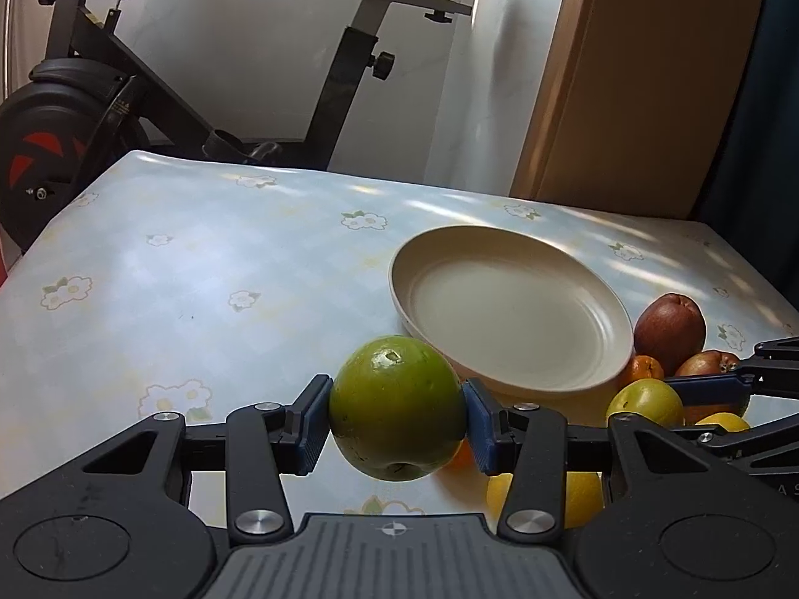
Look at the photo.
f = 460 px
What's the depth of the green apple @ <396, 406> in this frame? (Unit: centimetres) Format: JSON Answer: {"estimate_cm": 12.4}
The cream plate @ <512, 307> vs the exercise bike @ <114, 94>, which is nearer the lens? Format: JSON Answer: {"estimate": "cream plate"}
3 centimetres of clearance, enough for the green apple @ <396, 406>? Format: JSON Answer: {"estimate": false}
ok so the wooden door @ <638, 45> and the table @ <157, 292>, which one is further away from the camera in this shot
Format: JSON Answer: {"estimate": "wooden door"}
